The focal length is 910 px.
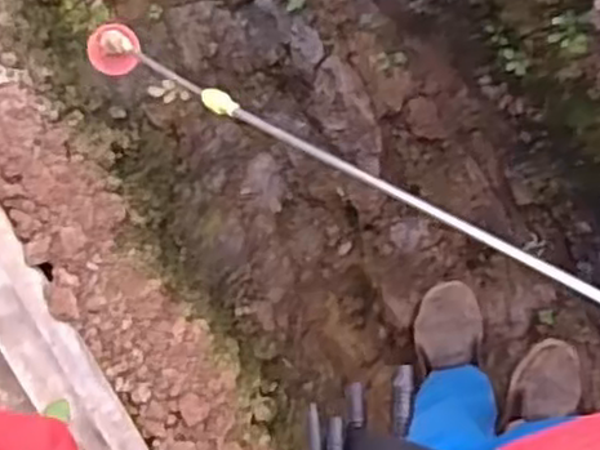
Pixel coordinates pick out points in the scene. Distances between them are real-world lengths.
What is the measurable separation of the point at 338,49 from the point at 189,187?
0.970 ft

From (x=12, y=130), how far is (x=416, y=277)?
1.957 feet

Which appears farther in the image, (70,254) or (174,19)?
(174,19)

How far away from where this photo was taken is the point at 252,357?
4.205 ft

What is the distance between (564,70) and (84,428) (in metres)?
0.747

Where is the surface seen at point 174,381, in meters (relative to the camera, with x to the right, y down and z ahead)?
(-0.165, 0.206, 1.176)

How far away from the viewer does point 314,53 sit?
1.331 meters

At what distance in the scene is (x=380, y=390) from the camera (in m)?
1.403

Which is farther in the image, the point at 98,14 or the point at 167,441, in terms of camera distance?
the point at 98,14

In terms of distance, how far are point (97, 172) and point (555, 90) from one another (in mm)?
622

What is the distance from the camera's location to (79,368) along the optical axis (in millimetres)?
1095

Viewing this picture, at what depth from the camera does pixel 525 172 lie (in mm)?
1271

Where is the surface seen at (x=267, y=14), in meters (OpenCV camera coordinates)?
(-0.049, -0.307, 1.356)

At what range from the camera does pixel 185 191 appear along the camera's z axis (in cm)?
132.4

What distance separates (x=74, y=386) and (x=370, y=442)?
0.694 m

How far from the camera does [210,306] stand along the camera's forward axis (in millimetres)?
1288

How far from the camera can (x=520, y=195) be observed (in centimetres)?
127.6

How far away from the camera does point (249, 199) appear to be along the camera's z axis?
4.458ft

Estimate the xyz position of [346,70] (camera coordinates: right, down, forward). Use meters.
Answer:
(0.066, -0.223, 1.338)

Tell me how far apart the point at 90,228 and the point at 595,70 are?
673 mm
